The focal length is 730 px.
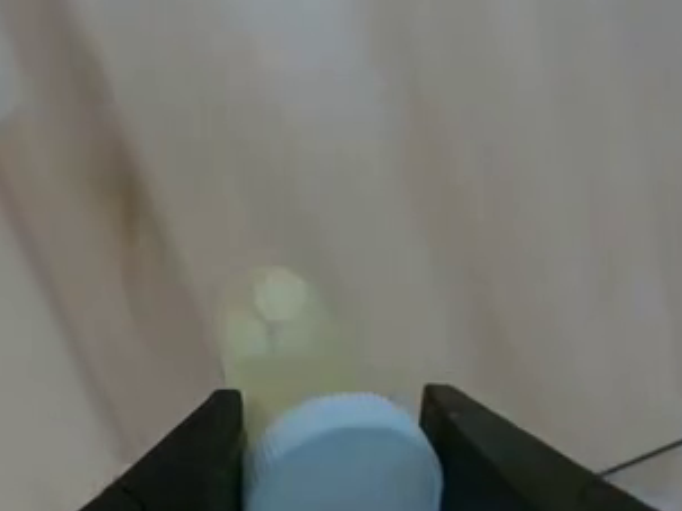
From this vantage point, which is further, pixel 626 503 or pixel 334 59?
pixel 334 59

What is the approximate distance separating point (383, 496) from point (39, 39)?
14.6cm

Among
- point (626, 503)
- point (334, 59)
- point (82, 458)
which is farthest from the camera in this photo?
point (82, 458)

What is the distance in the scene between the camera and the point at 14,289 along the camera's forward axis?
0.193 m

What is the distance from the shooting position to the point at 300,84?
0.155 m

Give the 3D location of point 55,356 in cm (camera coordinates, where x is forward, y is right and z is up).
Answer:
(20.1, -8.2, -2.9)

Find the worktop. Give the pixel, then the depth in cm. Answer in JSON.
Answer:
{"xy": [608, 136], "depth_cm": 17.5}

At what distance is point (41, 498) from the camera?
21.2 cm

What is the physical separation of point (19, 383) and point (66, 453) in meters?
0.027

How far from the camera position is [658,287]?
0.620 ft

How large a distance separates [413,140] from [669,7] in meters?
0.063

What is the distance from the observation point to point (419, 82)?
0.161 metres

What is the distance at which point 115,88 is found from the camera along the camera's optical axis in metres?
0.145

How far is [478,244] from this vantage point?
17.4 centimetres

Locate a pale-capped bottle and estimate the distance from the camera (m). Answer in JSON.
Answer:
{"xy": [343, 494], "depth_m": 0.090}

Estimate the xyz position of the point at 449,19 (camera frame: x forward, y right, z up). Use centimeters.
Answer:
(15.9, 2.2, 4.9)

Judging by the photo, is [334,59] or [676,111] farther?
[676,111]

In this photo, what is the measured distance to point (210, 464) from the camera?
77mm

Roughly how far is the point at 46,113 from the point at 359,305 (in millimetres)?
94
